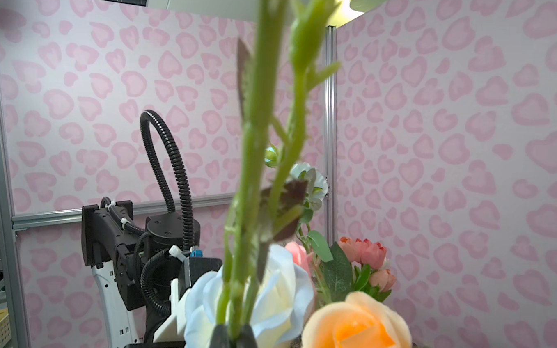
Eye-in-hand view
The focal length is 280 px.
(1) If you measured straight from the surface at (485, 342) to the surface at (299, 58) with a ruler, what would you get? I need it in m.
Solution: 0.910 meters.
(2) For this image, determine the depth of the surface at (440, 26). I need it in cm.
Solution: 80.4 centimeters.
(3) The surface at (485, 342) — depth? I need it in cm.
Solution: 74.4 centimeters.
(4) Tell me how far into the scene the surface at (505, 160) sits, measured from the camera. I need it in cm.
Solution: 70.9 centimeters.
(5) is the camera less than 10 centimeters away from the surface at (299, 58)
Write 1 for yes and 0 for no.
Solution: 1
